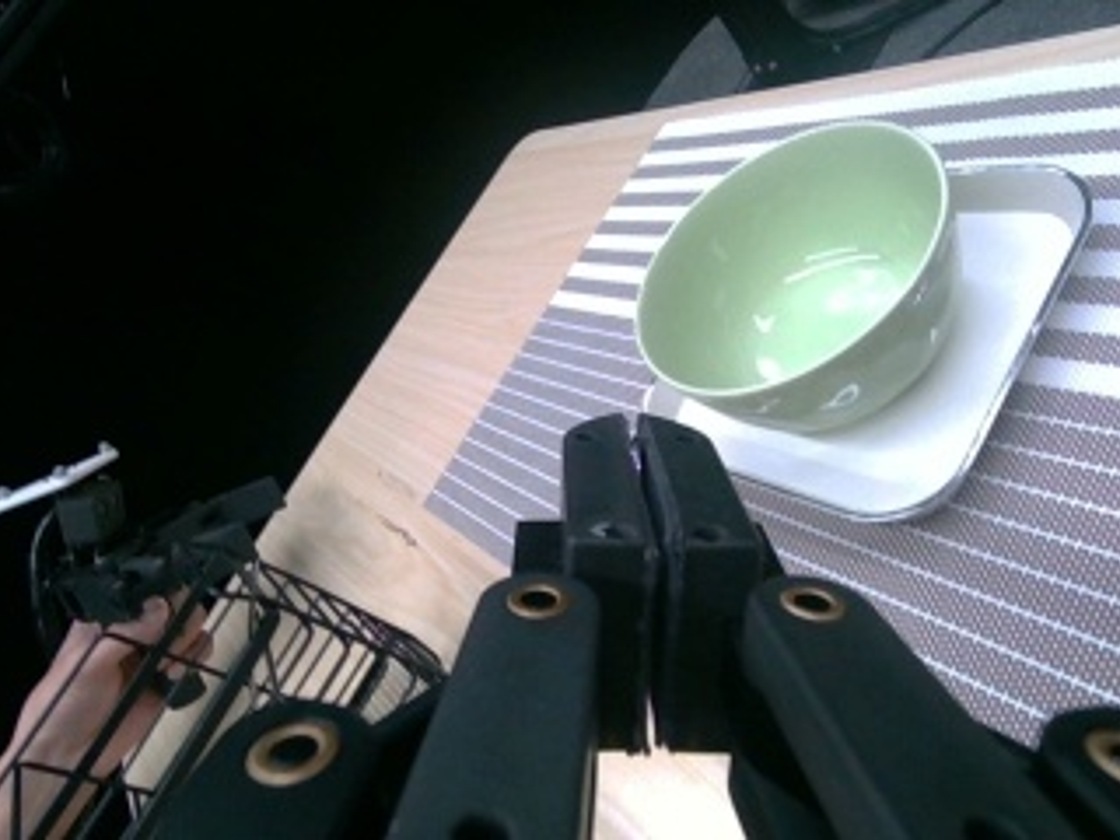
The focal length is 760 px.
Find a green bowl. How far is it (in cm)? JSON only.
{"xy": [792, 306], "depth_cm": 32.8}
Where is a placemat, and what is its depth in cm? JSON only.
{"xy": [1086, 586], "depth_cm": 21.8}
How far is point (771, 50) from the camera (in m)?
1.50
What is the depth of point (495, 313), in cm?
53.6
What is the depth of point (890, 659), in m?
0.06
